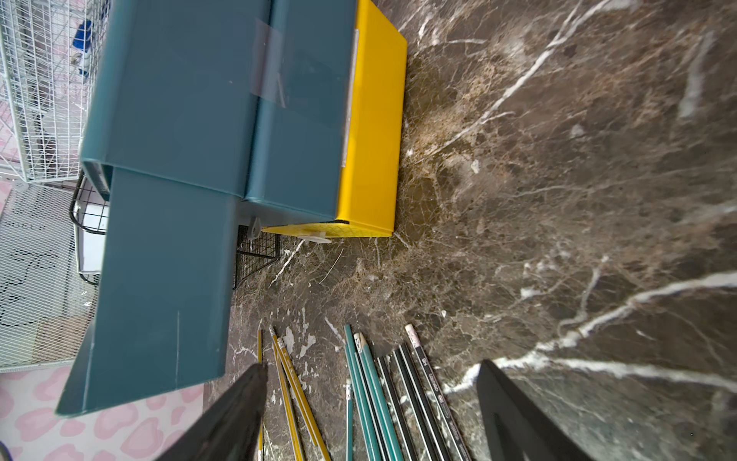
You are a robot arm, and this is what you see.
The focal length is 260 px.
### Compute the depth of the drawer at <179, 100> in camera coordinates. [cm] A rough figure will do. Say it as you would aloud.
Fourteen centimetres

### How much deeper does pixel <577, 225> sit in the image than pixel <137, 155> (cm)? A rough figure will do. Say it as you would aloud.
Four centimetres

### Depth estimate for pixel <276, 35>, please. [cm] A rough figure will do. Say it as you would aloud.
Eighteen centimetres

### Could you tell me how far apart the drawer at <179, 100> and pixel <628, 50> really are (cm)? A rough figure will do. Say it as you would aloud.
Twenty-seven centimetres

